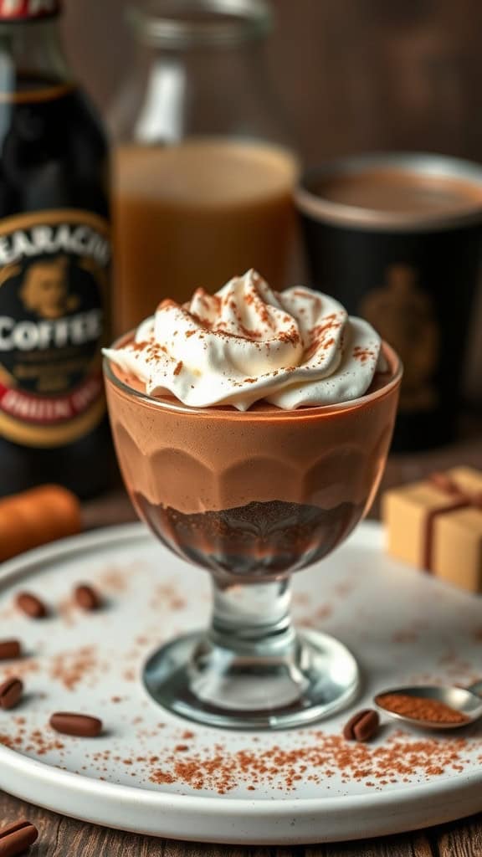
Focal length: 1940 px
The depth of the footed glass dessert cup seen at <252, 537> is 21.6in.
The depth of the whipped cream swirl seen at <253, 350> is 21.0in.
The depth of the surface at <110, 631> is 24.8in.
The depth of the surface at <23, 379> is 28.9in.
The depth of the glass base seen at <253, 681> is 23.3in.
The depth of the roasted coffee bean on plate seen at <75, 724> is 22.1in.
